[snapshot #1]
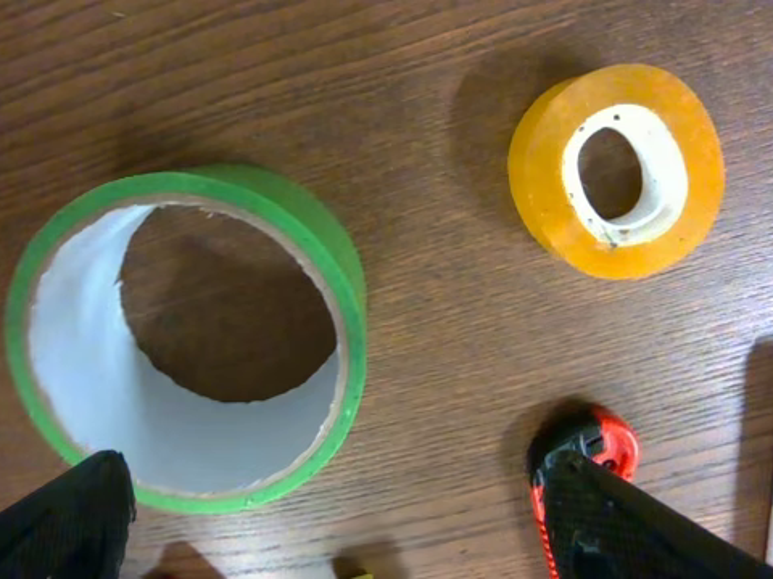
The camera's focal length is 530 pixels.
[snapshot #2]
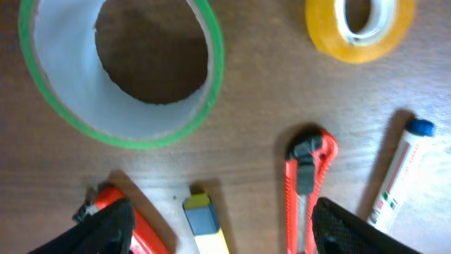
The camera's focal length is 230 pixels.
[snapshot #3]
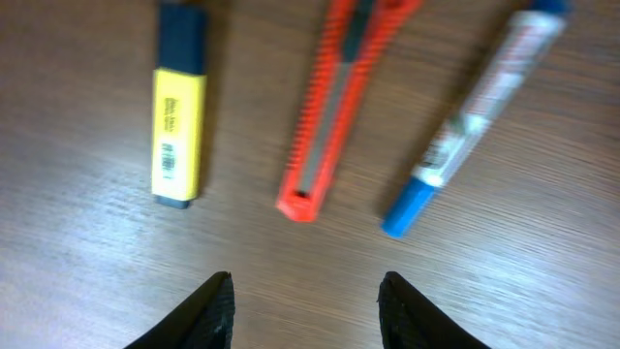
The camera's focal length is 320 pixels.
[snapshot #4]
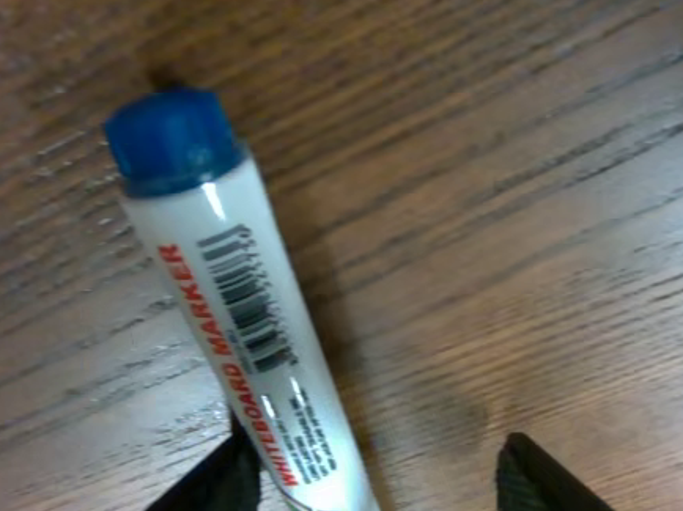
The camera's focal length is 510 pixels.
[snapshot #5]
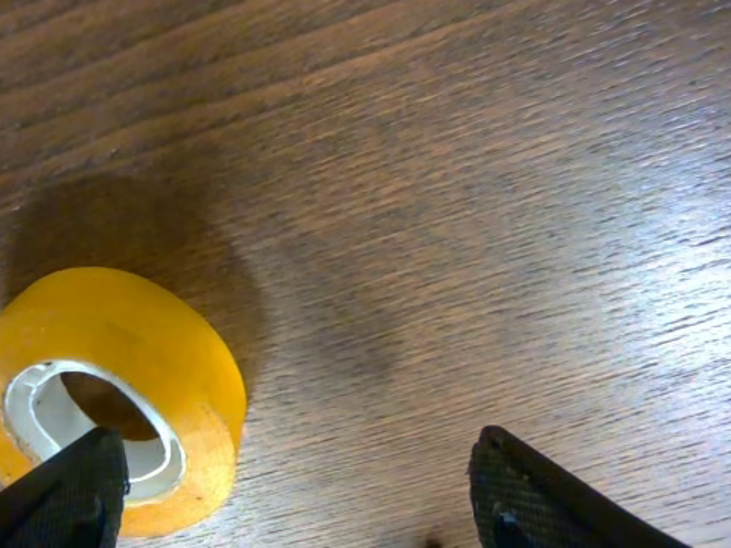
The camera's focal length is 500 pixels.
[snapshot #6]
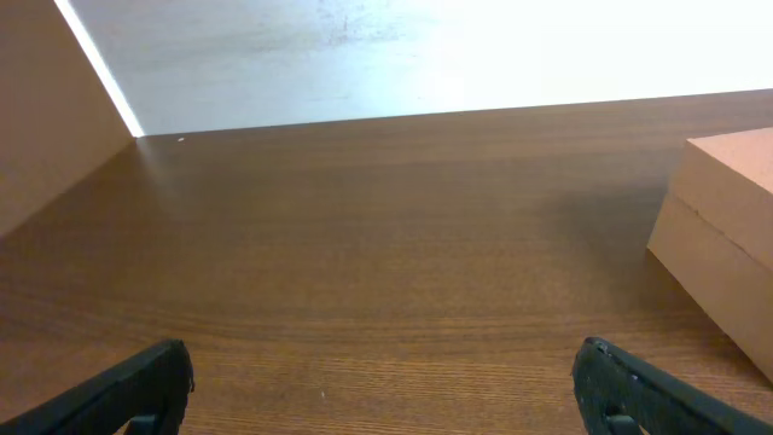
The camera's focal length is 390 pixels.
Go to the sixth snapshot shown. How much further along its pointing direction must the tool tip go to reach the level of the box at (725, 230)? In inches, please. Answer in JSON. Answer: {"estimate_in": 5.6}
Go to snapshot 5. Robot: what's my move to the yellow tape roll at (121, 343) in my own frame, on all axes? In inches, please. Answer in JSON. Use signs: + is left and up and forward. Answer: {"left_in": 1.2, "up_in": 0.9, "forward_in": 0.1}
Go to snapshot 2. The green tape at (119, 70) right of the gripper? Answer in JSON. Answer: {"estimate": false}
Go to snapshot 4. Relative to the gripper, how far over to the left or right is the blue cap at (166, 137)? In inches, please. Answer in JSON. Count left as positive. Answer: {"left_in": 0.9}
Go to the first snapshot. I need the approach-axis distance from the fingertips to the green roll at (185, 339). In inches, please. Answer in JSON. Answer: {"estimate_in": 3.3}
